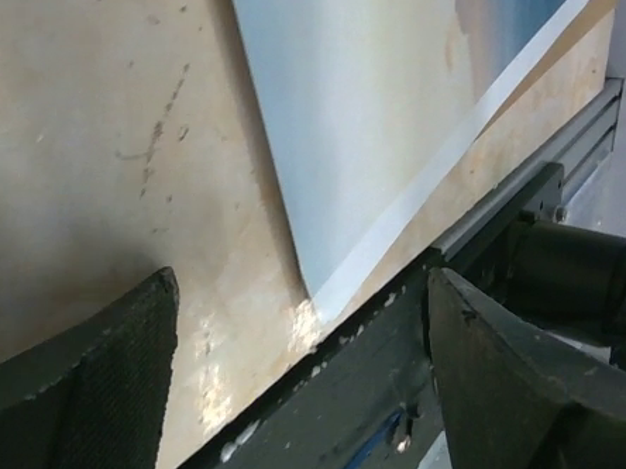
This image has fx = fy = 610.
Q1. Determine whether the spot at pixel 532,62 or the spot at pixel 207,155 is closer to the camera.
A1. The spot at pixel 207,155.

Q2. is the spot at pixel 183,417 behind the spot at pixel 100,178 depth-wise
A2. Yep.

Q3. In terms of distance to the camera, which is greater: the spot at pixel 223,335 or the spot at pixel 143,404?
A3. The spot at pixel 223,335.

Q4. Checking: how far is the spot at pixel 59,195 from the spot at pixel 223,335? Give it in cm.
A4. 7.0 centimetres.

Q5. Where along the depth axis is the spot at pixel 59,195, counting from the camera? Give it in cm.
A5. 12.2 centimetres.

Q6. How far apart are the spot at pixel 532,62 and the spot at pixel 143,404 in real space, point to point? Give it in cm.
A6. 29.9 centimetres.

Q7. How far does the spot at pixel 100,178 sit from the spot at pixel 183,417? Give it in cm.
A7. 7.6 centimetres.

